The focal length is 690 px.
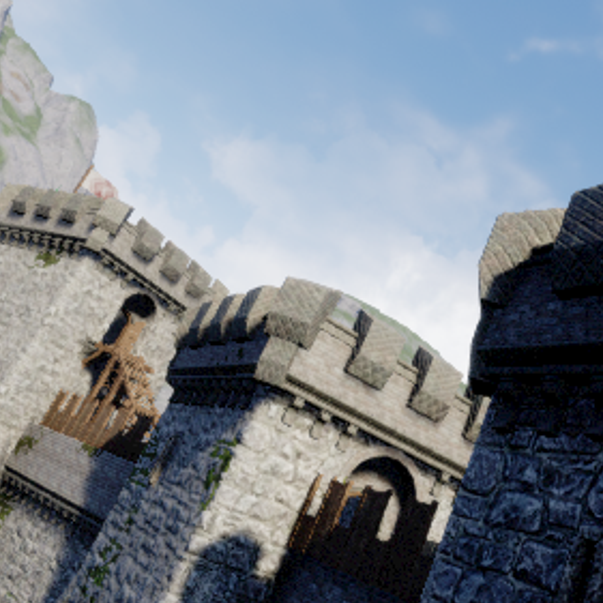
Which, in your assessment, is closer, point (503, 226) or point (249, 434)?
point (503, 226)

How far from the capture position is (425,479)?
22725mm

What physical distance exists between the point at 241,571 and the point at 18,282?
101ft

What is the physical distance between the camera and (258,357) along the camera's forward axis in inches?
843

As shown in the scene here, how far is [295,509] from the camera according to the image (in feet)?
68.1

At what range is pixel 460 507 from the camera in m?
10.8

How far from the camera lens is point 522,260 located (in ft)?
39.0

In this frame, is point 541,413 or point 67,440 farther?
point 67,440

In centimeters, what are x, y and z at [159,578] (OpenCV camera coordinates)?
(-374, 775, 2026)

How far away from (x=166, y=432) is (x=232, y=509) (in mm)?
7982

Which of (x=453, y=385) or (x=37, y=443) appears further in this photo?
(x=37, y=443)

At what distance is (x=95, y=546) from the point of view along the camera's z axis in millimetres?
27280

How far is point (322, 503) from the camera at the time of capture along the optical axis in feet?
64.9

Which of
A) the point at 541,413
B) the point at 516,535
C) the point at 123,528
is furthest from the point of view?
the point at 123,528

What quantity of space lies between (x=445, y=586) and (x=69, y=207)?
39448 mm

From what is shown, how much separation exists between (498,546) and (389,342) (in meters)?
12.0

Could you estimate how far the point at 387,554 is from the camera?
16010mm

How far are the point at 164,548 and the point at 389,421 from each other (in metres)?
7.53

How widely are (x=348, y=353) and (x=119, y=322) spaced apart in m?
33.5

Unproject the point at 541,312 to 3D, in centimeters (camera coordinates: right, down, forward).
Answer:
(396, 19, 1074)

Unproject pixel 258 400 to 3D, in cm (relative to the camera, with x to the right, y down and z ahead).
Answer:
(-111, 296, 2101)

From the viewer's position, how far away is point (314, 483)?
20.8 meters

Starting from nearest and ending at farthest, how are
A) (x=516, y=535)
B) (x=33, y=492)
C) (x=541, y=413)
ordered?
(x=516, y=535), (x=541, y=413), (x=33, y=492)
